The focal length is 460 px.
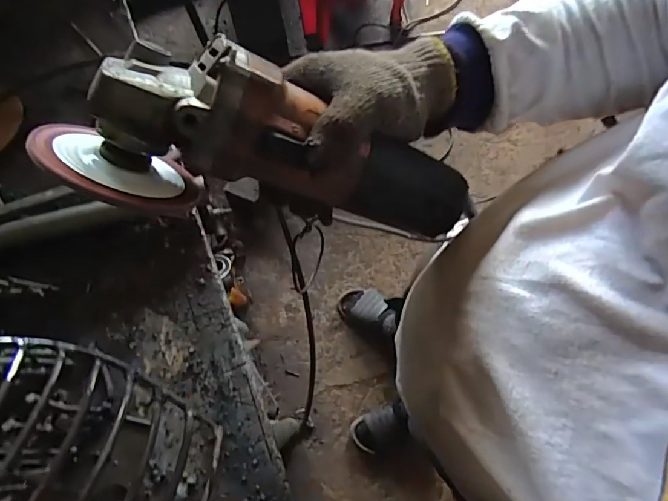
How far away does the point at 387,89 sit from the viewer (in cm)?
27.8

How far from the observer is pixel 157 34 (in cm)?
150.4

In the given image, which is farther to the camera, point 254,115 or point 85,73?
point 85,73

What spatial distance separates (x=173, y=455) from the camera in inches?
13.84

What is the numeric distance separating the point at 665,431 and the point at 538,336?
0.234ft

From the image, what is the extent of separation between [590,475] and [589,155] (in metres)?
0.208

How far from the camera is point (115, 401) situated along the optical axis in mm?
366

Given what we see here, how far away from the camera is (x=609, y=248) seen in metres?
0.244

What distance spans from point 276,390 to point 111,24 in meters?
0.960

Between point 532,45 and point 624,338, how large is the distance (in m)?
0.200

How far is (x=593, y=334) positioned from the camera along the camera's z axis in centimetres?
23.8

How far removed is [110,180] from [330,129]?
0.413 ft

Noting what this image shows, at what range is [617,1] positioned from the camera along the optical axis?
30.5 cm

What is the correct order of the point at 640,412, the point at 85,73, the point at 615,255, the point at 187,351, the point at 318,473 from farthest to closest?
the point at 318,473 > the point at 85,73 > the point at 187,351 > the point at 615,255 > the point at 640,412

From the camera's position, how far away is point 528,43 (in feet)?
1.014

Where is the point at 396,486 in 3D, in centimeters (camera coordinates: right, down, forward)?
(16.0, 60.2, 117.0)

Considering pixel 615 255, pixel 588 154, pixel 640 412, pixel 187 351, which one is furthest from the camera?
pixel 187 351

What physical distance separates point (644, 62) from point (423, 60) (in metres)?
0.156

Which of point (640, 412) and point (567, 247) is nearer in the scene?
point (640, 412)

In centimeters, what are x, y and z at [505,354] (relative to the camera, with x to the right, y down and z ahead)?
(9.9, 6.1, 26.6)

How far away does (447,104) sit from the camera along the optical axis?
12.46 inches

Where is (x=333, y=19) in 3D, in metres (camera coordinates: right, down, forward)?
(-0.003, -0.753, 1.490)

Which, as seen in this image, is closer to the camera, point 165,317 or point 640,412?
point 640,412
